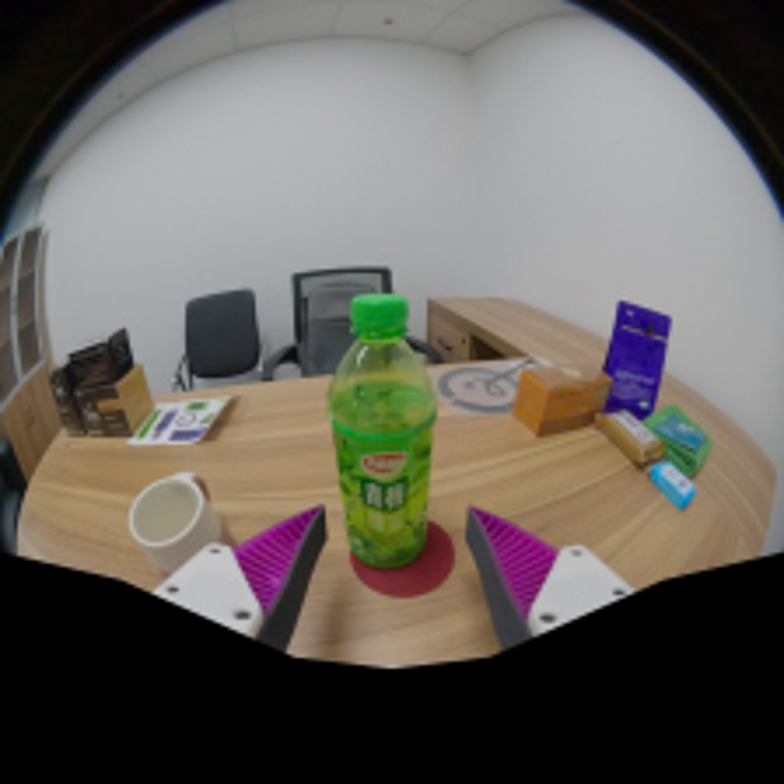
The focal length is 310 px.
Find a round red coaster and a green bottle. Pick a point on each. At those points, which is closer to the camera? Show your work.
Round red coaster: pixel (411, 582), depth ≈ 20.4 cm
Green bottle: pixel (383, 439), depth ≈ 15.6 cm
Compare the depths: 15.6 < 20.4
Answer: green bottle
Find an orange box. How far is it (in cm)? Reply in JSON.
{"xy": [558, 400], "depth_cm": 35.8}
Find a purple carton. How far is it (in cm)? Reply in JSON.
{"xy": [638, 355], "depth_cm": 37.9}
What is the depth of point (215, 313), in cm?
117.3
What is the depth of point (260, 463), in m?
0.34
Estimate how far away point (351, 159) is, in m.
1.25
